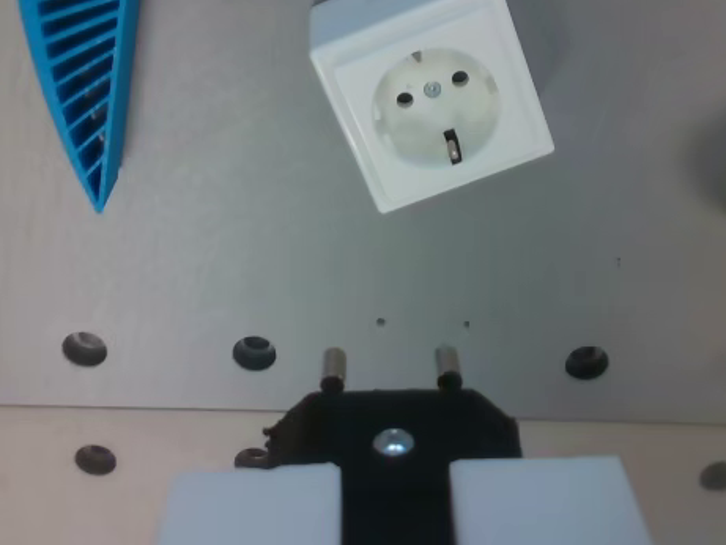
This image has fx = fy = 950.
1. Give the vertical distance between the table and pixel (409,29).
1.9 inches.
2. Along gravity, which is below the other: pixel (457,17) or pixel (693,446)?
Pixel (693,446).
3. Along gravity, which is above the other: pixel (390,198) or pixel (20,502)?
Pixel (390,198).
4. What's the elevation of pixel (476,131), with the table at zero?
1.6 inches.
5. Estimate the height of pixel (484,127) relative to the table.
1.7 inches.
